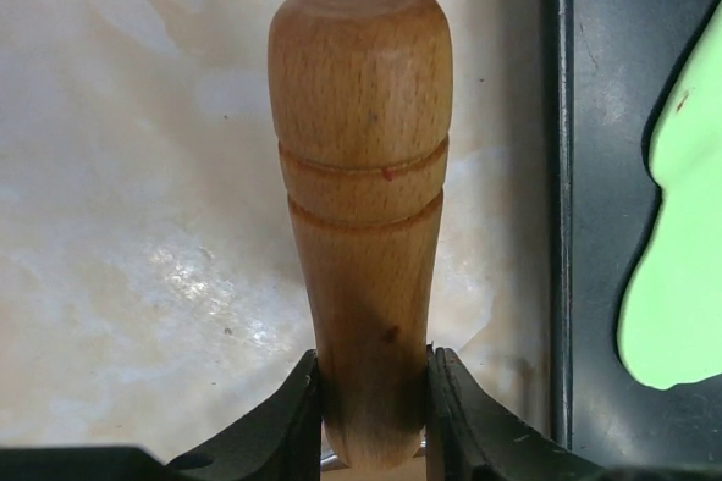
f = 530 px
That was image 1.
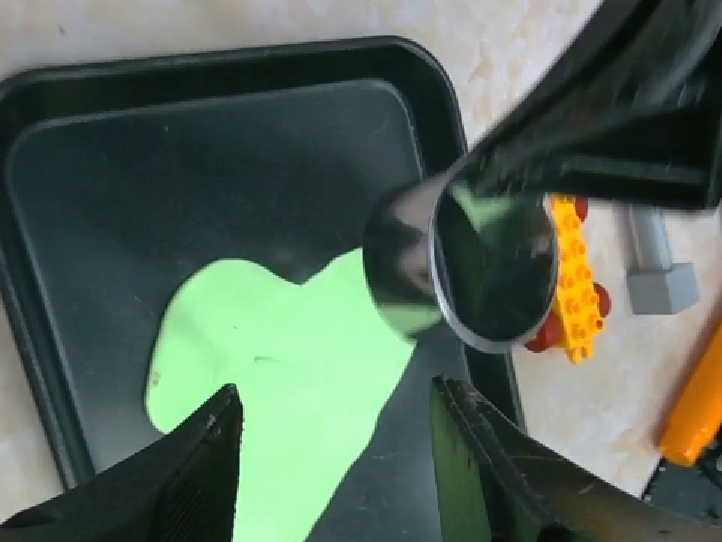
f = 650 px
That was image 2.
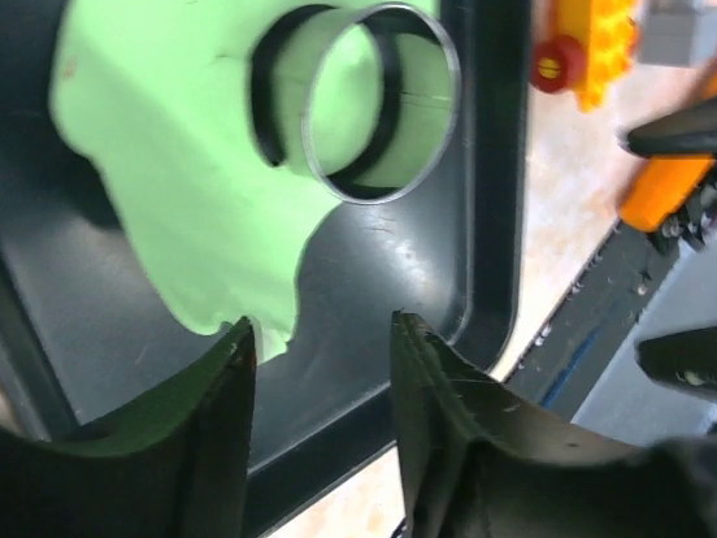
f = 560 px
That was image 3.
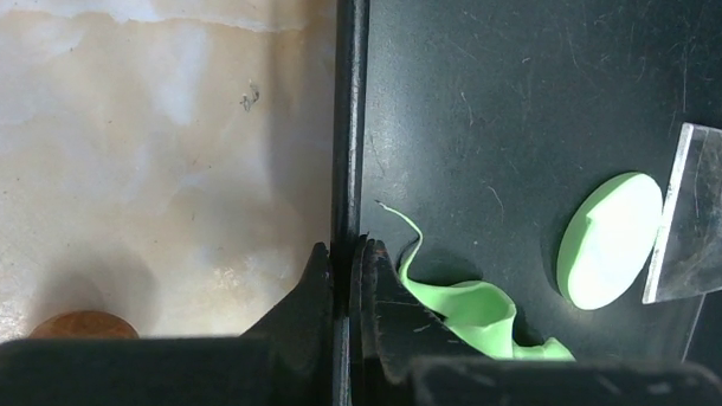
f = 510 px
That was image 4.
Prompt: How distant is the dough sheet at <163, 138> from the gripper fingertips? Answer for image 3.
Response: 9.0 cm.

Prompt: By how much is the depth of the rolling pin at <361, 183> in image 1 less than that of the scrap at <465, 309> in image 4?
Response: 9.6 cm.

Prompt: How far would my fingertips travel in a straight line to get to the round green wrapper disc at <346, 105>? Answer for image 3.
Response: 11.1 cm.

